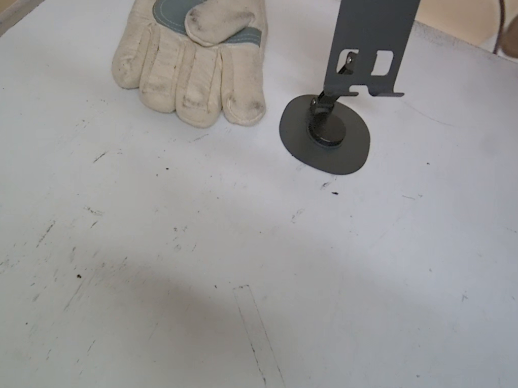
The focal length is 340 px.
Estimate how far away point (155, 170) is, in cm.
26.5
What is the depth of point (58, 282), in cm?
21.9
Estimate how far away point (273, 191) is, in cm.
27.0
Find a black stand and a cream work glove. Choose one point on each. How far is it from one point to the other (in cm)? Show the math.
Black stand: pixel (323, 129), depth ≈ 29.9 cm
Cream work glove: pixel (181, 74), depth ≈ 28.9 cm
Difference in the image plane ≈ 13.1 cm
Depth difference = 29.9 - 28.9 = 1.0 cm
Straight-line distance = √(difference in the image plane² + depth difference²) = √(13.1² + 1.0²) = 13.1 cm
